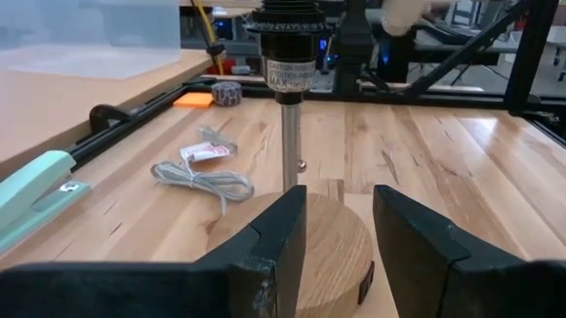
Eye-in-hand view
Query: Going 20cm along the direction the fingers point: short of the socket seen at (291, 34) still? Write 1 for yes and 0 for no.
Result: 0
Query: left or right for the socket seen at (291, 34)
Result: left
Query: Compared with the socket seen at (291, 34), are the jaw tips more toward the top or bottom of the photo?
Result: bottom
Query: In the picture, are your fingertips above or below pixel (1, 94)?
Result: below
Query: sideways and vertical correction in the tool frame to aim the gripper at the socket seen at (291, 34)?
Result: 2.5cm left, 5.3cm up
